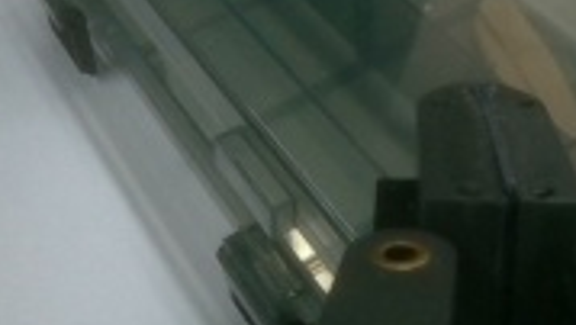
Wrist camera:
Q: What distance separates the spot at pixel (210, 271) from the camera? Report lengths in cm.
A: About 18.5 cm.
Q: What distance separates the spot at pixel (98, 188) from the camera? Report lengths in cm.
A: About 20.5 cm.
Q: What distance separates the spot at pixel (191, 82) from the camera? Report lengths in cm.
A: About 15.3 cm.
